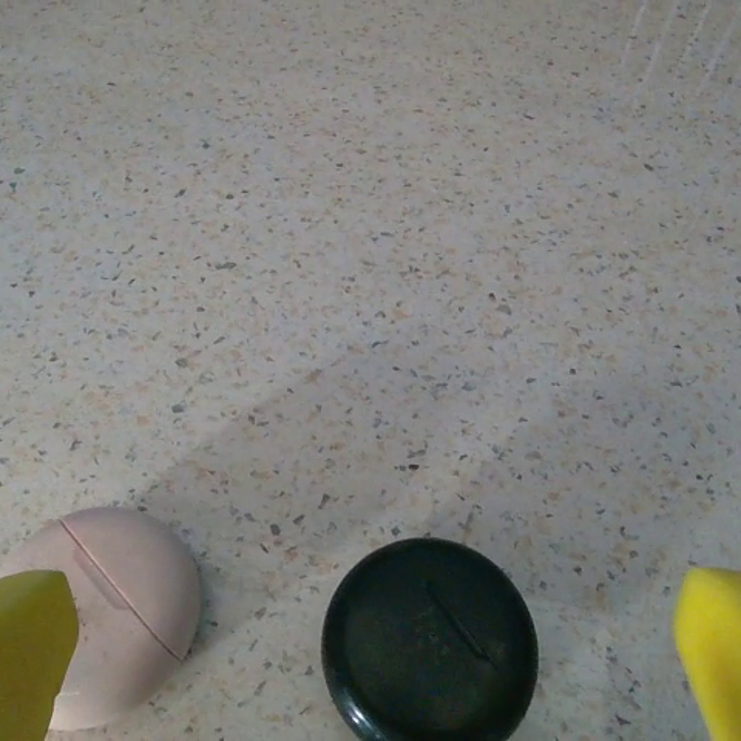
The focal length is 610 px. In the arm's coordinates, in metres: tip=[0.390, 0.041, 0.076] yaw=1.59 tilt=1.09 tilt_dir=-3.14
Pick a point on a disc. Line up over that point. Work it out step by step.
Disc: pixel (431, 636)
Spot straight below the gripper: (366, 661)
Offset right in the picture: about 0.014 m
Offset up in the picture: about 0.005 m
Picture right, in the arm's axes = (cos(yaw), sin(yaw)) = (cos(1.59), sin(1.59)) = (-0.019, 1.000)
Picture up, in the arm's axes = (-sin(yaw), cos(yaw)) = (-1.000, -0.019)
Move = offset right * picture right + offset up * picture up = 0.014 * (-0.019, 1.000) + 0.005 * (-1.000, -0.019) = (-0.005, 0.014) m
Target = tip + move = (0.390, 0.041) + (-0.005, 0.014) = (0.385, 0.055) m
Distance to move = sqrt((-0.005)^2 + 0.014^2) = 0.015 m
Lined up already (within 0.02 m)? 0.015 < 0.02, so yes
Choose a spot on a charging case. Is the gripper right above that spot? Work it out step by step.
Charging case: pixel (122, 593)
Spot straight below the gripper: (366, 661)
Offset right in the picture: about -0.055 m
Offset up in the picture: about 0.013 m
Picture right, in the arm's axes = (cos(yaw), sin(yaw)) = (cos(1.59), sin(1.59)) = (-0.019, 1.000)
Picture up, in the arm's axes = (-sin(yaw), cos(yaw)) = (-1.000, -0.019)
Move = offset right * picture right + offset up * picture up = -0.055 * (-0.019, 1.000) + 0.013 * (-1.000, -0.019) = (-0.012, -0.055) m
Target = tip + move = (0.390, 0.041) + (-0.012, -0.055) = (0.378, -0.014) m
Distance to move = sqrt((-0.012)^2 + (-0.055)^2) = 0.056 m
Lined up (within 0.02 m)? 0.056 >= 0.02, so no
